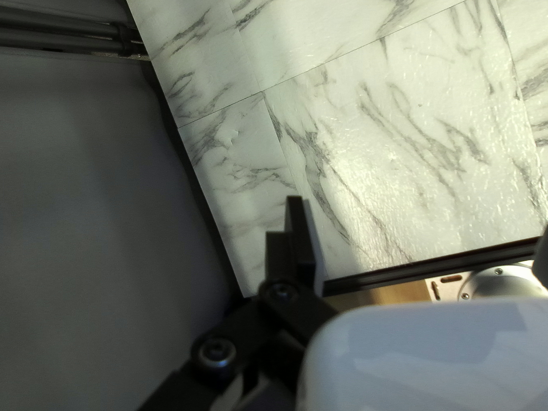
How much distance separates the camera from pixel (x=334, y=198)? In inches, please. About 24.4 in from the camera.
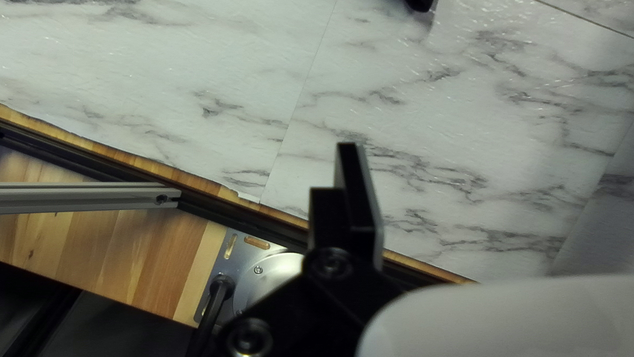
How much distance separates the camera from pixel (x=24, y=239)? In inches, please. About 23.0 in from the camera.
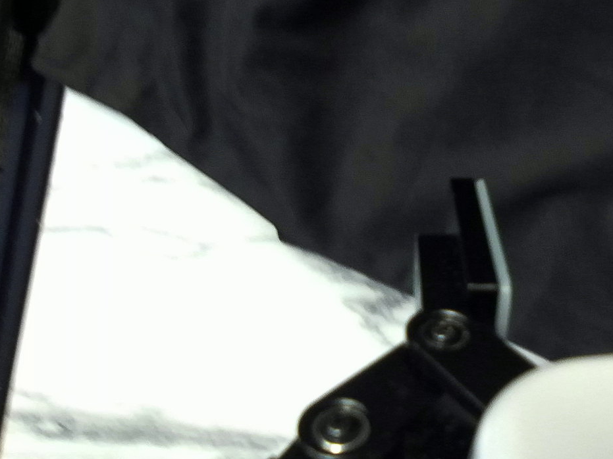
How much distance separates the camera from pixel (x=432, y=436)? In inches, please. About 4.1 in from the camera.
